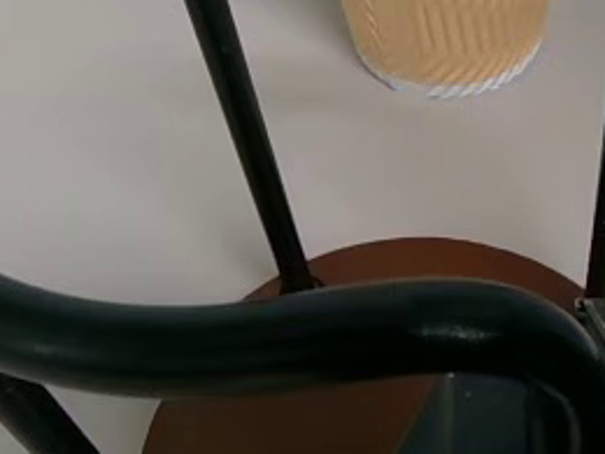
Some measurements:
What is the distance between the camera and the surface at [466, 40]? (Unit: centimetres)

22.6

What is the distance between the camera and the surface at [166, 282]? (Unit: centimetres)

21.6

What is the distance between the camera and the surface at [126, 271]? (Unit: centimetres)

21.9

What is the distance between the camera and the surface at [205, 436]? (Unit: centimetres)

17.7

